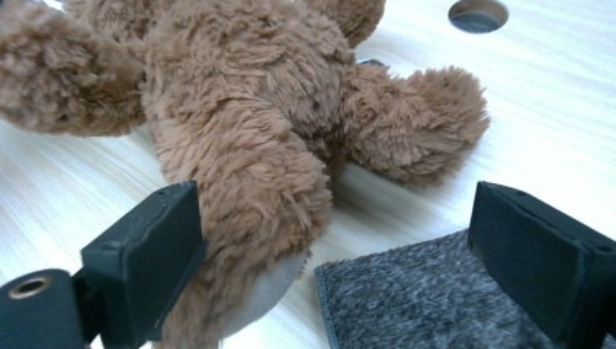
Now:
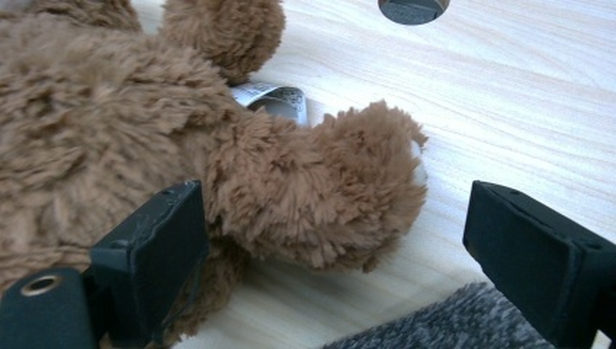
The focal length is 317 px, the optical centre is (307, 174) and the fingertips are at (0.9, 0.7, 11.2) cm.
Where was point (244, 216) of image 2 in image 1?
[364, 117]
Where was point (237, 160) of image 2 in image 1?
[361, 83]
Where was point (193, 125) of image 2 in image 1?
[335, 57]
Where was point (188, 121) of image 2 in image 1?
[334, 52]
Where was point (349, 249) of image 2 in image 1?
[430, 153]
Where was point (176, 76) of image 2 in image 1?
[324, 26]
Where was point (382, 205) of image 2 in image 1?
[460, 121]
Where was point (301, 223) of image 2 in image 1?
[401, 128]
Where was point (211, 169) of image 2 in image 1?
[343, 86]
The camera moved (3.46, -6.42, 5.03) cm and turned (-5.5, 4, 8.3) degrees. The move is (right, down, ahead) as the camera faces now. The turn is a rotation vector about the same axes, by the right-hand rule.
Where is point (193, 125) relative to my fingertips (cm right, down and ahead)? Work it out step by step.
Match in image 1: (335, 57)
Lens distortion: small
With the camera's turn undone = (335, 57) rotated by (5.5, -4, -8.3) degrees = (293, 20)
Shift in y = 20 - 125 = -105 px
Pixels from centre = 20 - 174 = -154 px
Depth = (focal length * move down - pixels from centre * move ahead) / shift = (317 * (-6.42) - (-154) * 5.03) / (-105) = (-2035.14 - (-774.62)) / (-105) = -1260.52 / (-105) = 12.0 cm
Right of the camera = (x - centre x) * depth / focal length = (193 - 307) * 12.0 / 317 = -4.3 cm
Down from the camera = (y - centre y) * depth / focal length = (125 - 174) * 12.0 / 317 = -1.9 cm
Offset = (right, down, depth) - fingertips = (-4.3, -1.9, 12.0) - (0.9, 0.7, 11.2) = (-5.2, -2.6, 0.8) cm
Between the fingers? no
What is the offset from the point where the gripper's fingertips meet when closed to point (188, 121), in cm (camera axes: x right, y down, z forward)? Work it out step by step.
Match in image 1: (334, 52)
Lens distortion: small
With the camera's turn undone = (334, 52) rotated by (5.5, -4, -8.3) degrees = (292, 15)
Shift in y = 15 - 121 = -106 px
Pixels from centre = 15 - 174 = -159 px
Depth = (focal length * move down - pixels from centre * move ahead) / shift = (317 * (-6.42) - (-159) * 5.03) / (-106) = (-2035.14 - (-799.77)) / (-106) = -1235.37 / (-106) = 11.7 cm
Right of the camera = (x - centre x) * depth / focal length = (188 - 307) * 11.7 / 317 = -4.4 cm
Down from the camera = (y - centre y) * depth / focal length = (121 - 174) * 11.7 / 317 = -2.0 cm
Offset = (right, down, depth) - fingertips = (-4.4, -2.0, 11.7) - (0.9, 0.7, 11.2) = (-5.3, -2.7, 0.5) cm
Between the fingers? no
